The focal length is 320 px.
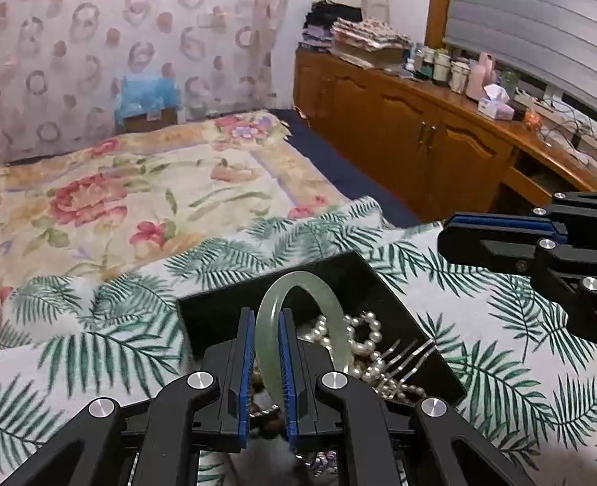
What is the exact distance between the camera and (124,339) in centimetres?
20.5

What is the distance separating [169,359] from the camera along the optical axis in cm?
20.1

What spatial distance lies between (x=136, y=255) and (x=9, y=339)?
0.344m

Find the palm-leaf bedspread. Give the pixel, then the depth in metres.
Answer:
(70, 352), 0.185 metres

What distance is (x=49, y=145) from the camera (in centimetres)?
139.1

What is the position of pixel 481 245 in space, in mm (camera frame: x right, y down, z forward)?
(76, 1, 117)

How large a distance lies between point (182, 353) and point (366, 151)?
5.261 feet

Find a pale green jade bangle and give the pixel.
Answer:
(300, 296)

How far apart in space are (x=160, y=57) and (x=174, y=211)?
50.43 inches

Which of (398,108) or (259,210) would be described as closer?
(259,210)

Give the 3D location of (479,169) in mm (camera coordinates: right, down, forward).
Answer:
(711, -278, 1083)

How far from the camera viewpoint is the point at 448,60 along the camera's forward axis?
1336 millimetres

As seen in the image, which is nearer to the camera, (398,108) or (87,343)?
(87,343)

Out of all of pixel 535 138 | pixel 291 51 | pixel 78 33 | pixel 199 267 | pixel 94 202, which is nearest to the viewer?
pixel 199 267

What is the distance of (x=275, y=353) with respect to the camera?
0.404 feet

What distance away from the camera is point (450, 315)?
0.261m

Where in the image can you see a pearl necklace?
[365, 338]

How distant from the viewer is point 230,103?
1839 millimetres

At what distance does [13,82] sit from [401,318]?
79.42 inches

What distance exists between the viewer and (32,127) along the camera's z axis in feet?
4.145

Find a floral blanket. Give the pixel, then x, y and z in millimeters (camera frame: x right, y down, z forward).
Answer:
[121,202], at (-493, -114, 795)

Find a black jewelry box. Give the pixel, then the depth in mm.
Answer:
(350, 274), 224 mm
